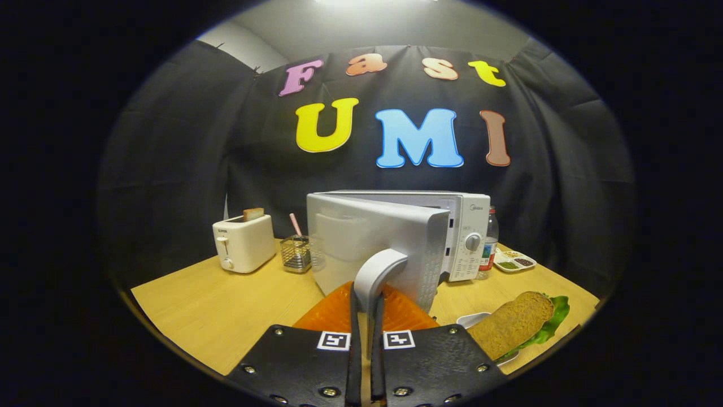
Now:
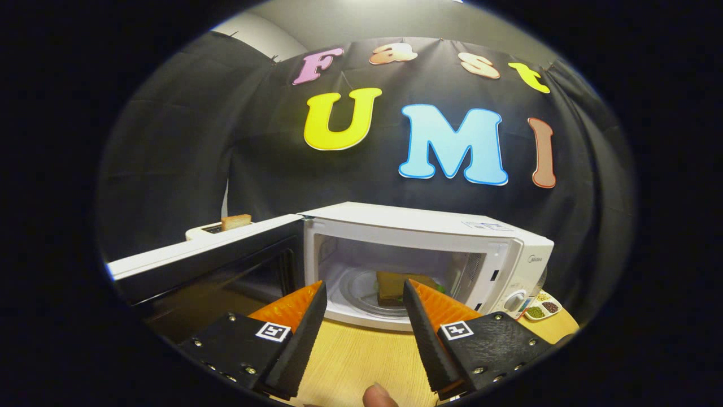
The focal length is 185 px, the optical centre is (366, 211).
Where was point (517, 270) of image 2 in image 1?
[463, 216]
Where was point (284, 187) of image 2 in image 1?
[283, 186]
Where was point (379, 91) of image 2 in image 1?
[356, 101]
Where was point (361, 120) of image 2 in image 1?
[343, 125]
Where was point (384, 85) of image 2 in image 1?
[360, 94]
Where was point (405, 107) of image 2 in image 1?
[378, 112]
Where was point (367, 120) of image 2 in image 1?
[348, 125]
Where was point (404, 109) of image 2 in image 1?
[377, 114]
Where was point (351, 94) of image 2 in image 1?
[333, 104]
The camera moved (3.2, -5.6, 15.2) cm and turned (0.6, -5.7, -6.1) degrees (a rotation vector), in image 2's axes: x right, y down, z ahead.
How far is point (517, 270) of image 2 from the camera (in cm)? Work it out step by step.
Match in image 1: (463, 216)
Lens distortion: too large to triangulate
Depth: about 17.3 cm
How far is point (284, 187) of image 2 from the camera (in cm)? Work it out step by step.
Match in image 1: (283, 186)
Lens distortion: too large to triangulate
Depth: about 67.2 cm
